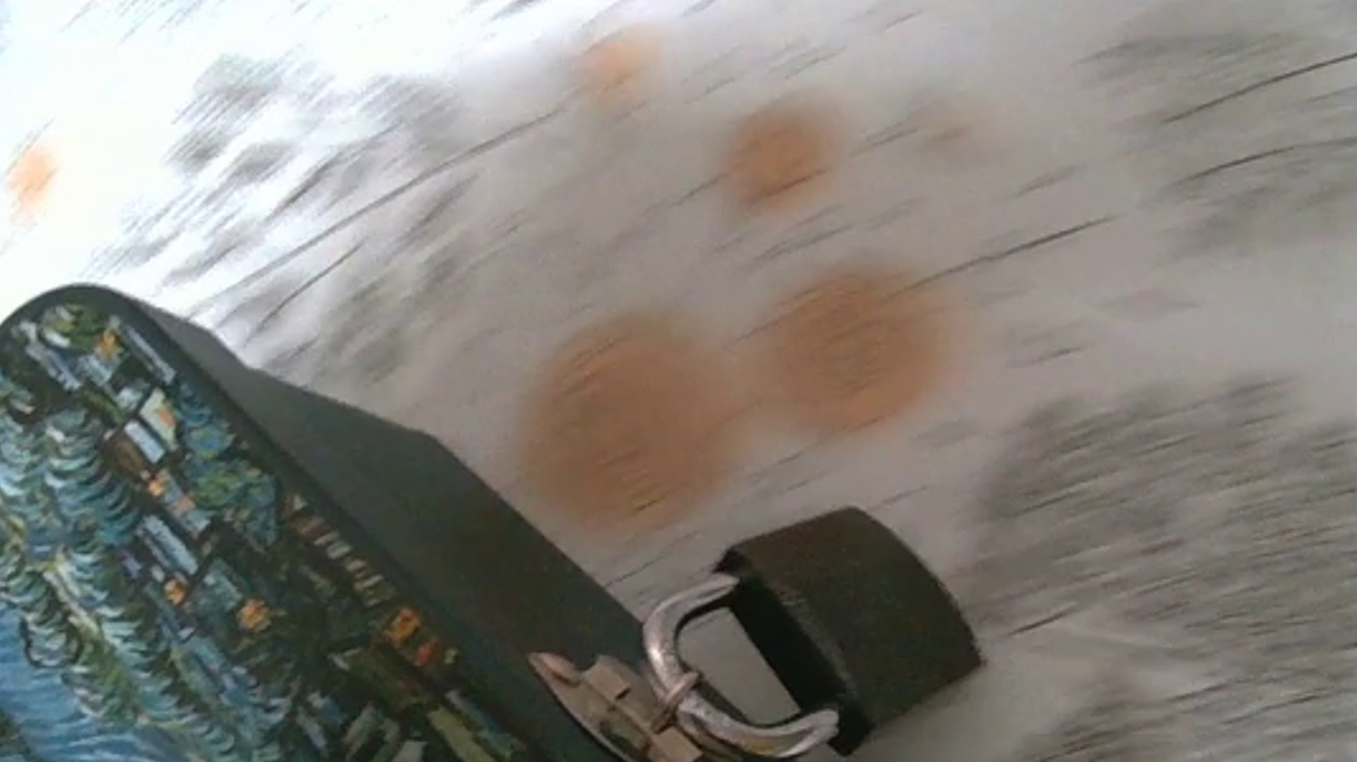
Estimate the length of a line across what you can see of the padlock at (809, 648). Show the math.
Real size ≈ 3.1 cm
Edges: (741, 544), (866, 736)
Apparent size = √((866 − 741)² + (736 − 544)²) = 229 px
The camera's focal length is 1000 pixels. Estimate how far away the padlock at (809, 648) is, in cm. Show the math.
Depth = focal length × real size / apparent size = 1000 × 3.1 / 229 = 13.5 cm
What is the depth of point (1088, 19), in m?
0.167
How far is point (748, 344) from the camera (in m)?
0.172
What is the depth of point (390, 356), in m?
0.190
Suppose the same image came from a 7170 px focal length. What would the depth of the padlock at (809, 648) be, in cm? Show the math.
Depth = focal length × real size / apparent size = 7170 × 3.1 / 229 = 97.1 cm
